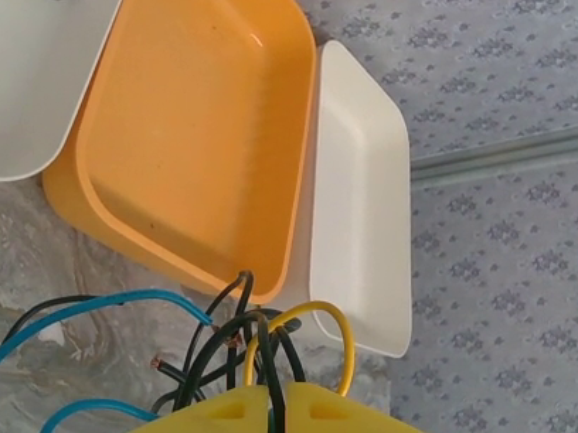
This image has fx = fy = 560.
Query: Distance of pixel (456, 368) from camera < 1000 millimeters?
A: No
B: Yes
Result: B: Yes
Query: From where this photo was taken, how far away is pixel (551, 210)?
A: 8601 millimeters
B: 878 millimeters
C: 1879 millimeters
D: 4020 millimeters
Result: B: 878 millimeters
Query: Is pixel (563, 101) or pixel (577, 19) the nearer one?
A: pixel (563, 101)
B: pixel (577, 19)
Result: B: pixel (577, 19)
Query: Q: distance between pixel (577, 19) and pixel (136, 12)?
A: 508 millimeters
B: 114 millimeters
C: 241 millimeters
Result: A: 508 millimeters
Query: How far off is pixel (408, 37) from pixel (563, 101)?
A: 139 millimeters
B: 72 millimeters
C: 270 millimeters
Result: C: 270 millimeters
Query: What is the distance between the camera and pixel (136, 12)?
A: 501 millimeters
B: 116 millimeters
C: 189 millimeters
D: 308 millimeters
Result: A: 501 millimeters
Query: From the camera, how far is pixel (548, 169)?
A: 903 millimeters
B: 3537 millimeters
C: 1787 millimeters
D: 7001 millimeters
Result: A: 903 millimeters
